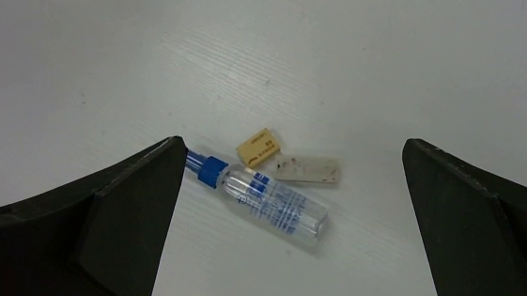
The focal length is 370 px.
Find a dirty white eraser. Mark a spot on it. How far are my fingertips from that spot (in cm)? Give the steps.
Where the fingertips would meet: at (291, 146), depth ≈ 14.9 cm
Dirty white eraser: at (296, 168), depth ≈ 30.5 cm
Ahead = object depth − fingertip depth = 30.5 − 14.9 = 15.6 cm
Right of the fingertips ≈ 0.4 cm
Down from the fingertips ≈ 4.0 cm
Total distance = √(ahead² + right² + down²) = √(15.6² + 0.4² + 4.0²) = 16.1 cm
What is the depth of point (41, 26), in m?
0.36
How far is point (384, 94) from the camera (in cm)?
33.8
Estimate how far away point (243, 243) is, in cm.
29.6
